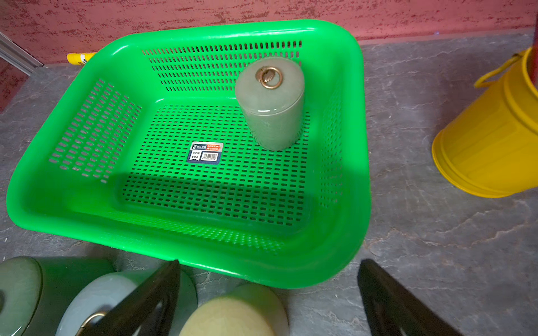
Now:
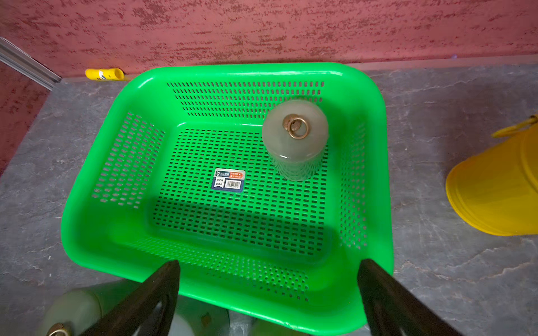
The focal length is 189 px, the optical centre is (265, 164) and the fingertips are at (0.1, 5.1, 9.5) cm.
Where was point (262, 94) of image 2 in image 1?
[240, 60]
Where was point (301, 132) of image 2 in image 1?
[274, 82]
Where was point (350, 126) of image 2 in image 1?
[329, 86]
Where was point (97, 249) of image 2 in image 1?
[46, 212]
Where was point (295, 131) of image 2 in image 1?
[268, 82]
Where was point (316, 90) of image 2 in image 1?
[294, 51]
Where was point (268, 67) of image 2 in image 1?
[245, 27]
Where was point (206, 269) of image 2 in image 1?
[173, 233]
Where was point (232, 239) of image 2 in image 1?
[206, 212]
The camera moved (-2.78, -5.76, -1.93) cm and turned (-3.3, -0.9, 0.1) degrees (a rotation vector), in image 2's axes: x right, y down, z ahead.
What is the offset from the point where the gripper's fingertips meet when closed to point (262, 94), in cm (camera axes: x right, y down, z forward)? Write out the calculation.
In image 1: (240, 60)
Lens distortion: small
With the camera's turn undone = (240, 60) rotated by (3.3, 0.9, -0.1) degrees = (242, 46)
Disparity in y = 46 − 94 = -48 px
Pixels from centre = 46 − 164 = -118 px
Depth = (focal length × move down − pixels from centre × move ahead) ÷ disparity = (189 × (-5.76) − (-118) × (-1.93)) ÷ (-48) = (-1088.64 − 227.74) ÷ (-48) = -1316.38 ÷ (-48) = 27.4 cm
Right of the camera ≈ -0.4 cm
Down from the camera ≈ -9.5 cm
From the fingertips = (right, down, depth) − fingertips = (-0.4, -9.5, 27.4) − (0.1, 5.1, 9.5) = (-0.5, -14.6, 17.9) cm
Is that point where the fingertips would close? no
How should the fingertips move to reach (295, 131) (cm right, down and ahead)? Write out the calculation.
In image 1: (268, 82)
Lens distortion: small
With the camera's turn undone = (268, 82) rotated by (3.3, 0.9, -0.1) degrees = (271, 69)
Disparity in y = 69 − 131 = -62 px
Pixels from centre = 69 − 164 = -95 px
Depth = (focal length × move down − pixels from centre × move ahead) ÷ disparity = (189 × (-5.76) − (-95) × (-1.93)) ÷ (-62) = (-1088.64 − 183.35) ÷ (-62) = -1271.99 ÷ (-62) = 20.5 cm
Right of the camera ≈ 3.3 cm
Down from the camera ≈ -3.3 cm
From the fingertips = (right, down, depth) − fingertips = (3.3, -3.3, 20.5) − (0.1, 5.1, 9.5) = (3.2, -8.4, 11.0) cm
Is that point where the fingertips would close? no
